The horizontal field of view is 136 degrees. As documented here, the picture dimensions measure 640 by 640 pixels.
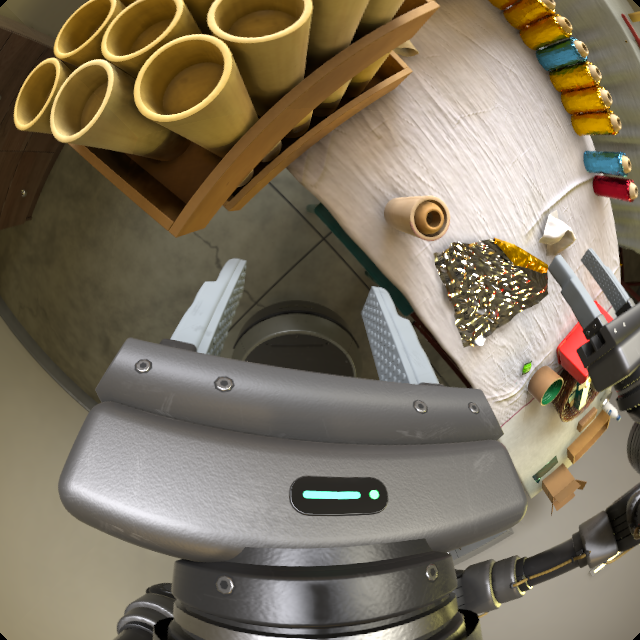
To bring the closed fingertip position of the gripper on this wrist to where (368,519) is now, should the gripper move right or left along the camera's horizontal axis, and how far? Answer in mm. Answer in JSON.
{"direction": "right", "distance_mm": 16}

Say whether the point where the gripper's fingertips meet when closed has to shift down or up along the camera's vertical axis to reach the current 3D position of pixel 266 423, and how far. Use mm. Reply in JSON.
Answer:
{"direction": "down", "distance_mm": 40}

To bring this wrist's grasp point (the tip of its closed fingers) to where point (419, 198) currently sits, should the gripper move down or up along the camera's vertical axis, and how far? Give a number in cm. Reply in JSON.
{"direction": "up", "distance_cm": 10.4}

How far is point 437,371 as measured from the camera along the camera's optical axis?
1417 mm

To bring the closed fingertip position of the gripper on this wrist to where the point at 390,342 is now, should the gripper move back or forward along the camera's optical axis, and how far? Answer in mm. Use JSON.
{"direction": "back", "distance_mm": 35}

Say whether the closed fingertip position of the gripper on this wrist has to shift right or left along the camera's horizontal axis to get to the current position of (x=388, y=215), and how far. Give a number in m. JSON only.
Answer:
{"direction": "right", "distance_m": 0.093}

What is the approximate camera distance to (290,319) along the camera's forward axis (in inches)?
38.23

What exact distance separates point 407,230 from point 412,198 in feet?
0.119

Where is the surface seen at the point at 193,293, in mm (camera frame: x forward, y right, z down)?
(1104, -562, -118)

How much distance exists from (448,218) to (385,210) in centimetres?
9.6

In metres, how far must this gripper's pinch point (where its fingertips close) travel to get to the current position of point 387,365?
0.065

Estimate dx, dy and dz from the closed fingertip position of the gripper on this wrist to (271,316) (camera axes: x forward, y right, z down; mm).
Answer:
(842, -173, 5)

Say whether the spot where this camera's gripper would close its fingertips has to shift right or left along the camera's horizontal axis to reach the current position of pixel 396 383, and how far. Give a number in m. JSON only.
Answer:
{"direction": "right", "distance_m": 0.029}

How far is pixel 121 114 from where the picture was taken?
0.079m

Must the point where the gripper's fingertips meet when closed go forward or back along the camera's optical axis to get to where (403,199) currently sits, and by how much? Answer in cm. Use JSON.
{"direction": "forward", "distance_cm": 12.9}

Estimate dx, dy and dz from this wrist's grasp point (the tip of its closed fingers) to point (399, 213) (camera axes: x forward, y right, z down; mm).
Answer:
(124, 96, -100)

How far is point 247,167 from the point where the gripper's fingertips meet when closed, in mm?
107

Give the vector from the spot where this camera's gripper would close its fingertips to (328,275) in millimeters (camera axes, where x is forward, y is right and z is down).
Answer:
(981, 43, -170)

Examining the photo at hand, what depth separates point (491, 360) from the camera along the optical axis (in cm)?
46.0

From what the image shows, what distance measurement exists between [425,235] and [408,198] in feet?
0.154
